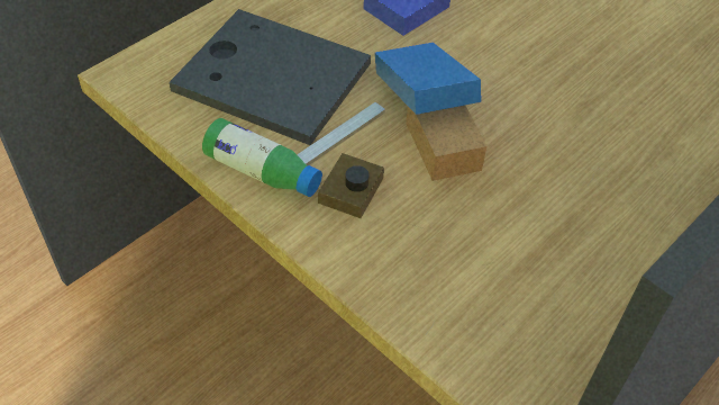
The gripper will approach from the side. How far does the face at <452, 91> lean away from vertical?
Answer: ~24°
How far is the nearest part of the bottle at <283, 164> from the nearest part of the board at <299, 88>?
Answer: ~1.3 in
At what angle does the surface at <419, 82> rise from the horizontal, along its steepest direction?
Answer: ~24°
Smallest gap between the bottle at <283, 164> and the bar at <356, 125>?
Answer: ~0.4 in
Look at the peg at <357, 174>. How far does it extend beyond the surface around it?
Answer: ~0.5 in
